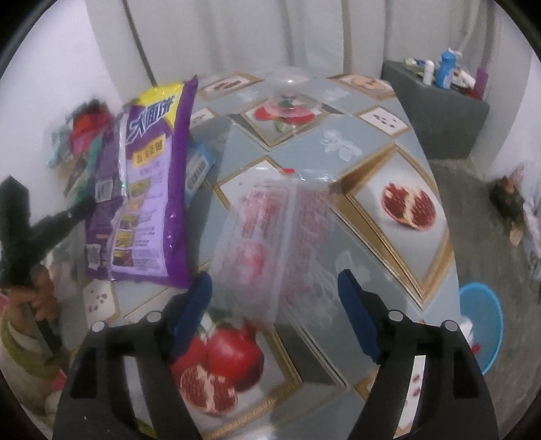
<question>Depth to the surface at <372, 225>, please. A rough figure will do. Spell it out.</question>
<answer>sixteen centimetres</answer>
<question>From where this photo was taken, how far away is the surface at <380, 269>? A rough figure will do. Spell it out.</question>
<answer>fourteen centimetres</answer>
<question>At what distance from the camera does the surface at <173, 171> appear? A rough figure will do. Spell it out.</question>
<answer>sixteen centimetres</answer>
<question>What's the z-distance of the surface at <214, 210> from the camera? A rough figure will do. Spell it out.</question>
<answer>nineteen centimetres</answer>
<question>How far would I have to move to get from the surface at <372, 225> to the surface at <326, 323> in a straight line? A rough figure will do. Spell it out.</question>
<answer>nine centimetres</answer>
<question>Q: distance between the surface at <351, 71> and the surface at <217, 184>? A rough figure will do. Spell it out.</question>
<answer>ninety-six centimetres</answer>
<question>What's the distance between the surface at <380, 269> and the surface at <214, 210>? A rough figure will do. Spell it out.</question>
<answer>fifteen centimetres</answer>
